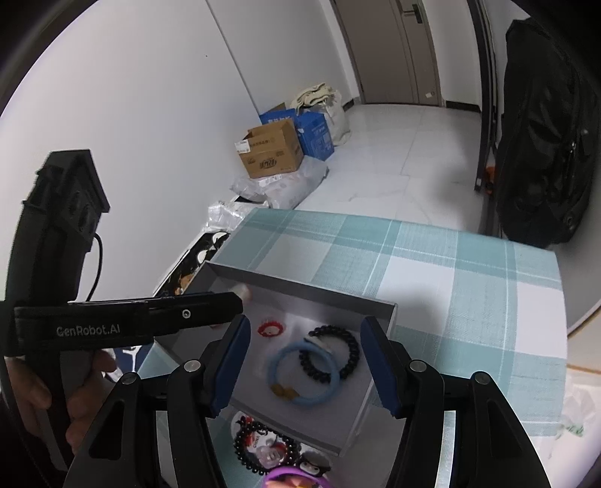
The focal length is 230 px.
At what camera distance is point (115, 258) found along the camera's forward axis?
0.69m

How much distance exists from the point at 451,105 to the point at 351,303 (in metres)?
2.39

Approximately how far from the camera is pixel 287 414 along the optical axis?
0.511ft

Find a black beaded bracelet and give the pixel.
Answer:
(332, 353)

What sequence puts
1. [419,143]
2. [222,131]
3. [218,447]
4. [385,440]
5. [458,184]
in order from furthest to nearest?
1. [419,143]
2. [222,131]
3. [458,184]
4. [218,447]
5. [385,440]

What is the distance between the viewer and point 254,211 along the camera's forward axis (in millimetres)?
360

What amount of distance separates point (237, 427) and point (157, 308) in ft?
0.44

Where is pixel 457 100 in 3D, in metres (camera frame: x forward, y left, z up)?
(1.413, -1.404, 1.484)

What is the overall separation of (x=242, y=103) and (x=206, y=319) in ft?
4.12

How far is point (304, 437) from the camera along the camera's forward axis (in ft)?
0.37

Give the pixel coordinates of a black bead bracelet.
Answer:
(263, 449)

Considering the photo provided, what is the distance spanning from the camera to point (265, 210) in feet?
1.15

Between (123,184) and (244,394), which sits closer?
(244,394)

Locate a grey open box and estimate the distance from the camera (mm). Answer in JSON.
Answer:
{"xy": [308, 289], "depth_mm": 166}

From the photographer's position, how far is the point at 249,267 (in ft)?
0.92

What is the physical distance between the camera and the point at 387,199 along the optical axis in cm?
92.3

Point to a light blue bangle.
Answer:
(302,374)

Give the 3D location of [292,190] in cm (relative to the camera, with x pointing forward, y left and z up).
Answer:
(100.2, 6.1, 31.3)

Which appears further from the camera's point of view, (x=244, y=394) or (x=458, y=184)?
(x=458, y=184)

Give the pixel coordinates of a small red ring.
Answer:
[271,329]

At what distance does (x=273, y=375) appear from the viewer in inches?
7.01

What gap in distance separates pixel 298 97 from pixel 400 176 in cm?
78.1
